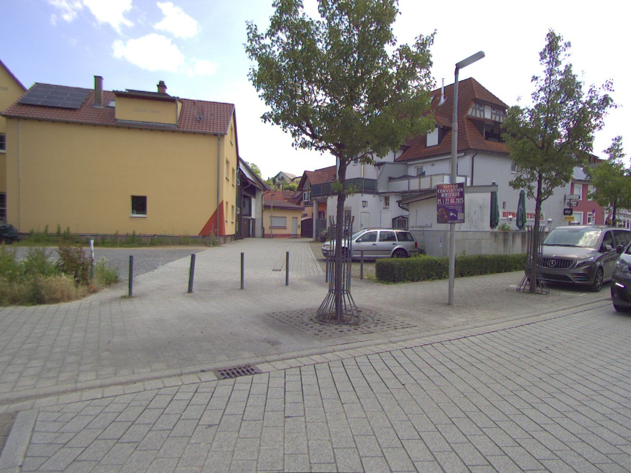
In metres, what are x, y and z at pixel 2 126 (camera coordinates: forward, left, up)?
(25.49, 20.60, 6.92)

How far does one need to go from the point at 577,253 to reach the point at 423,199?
23.2 feet

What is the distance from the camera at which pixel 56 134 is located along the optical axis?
21881mm

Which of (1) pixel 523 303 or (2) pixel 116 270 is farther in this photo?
(2) pixel 116 270

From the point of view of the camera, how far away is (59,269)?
8.61 metres

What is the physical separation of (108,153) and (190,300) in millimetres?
18213

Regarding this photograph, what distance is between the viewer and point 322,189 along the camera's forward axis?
3476 cm

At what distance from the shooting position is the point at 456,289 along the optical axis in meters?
10.6

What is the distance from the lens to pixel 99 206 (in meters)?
22.6

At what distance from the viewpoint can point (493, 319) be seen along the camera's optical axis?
285 inches

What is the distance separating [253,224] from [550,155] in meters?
35.2

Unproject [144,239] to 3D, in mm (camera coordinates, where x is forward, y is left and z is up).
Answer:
(22417, 9912, -135)

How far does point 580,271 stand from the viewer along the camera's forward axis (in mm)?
11277

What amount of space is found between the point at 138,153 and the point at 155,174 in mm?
1478

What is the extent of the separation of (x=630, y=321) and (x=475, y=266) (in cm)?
748

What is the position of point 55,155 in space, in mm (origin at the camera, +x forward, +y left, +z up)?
(21923, 14680, 4404)

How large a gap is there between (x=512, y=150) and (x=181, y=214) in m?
19.0

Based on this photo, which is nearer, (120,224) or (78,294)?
(78,294)

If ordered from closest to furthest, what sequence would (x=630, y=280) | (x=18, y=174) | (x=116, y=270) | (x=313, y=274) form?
1. (x=630, y=280)
2. (x=116, y=270)
3. (x=313, y=274)
4. (x=18, y=174)

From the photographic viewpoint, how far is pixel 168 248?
1926 cm

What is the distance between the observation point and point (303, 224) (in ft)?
157

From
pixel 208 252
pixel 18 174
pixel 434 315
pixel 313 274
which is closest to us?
pixel 434 315

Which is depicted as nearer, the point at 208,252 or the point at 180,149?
the point at 208,252
